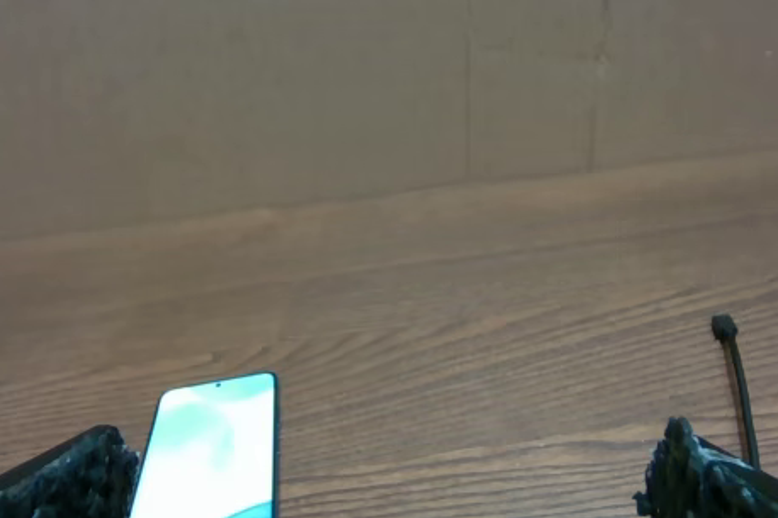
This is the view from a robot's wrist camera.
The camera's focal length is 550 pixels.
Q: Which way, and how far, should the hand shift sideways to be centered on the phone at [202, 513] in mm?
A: left: 98
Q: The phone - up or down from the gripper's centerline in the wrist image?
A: down
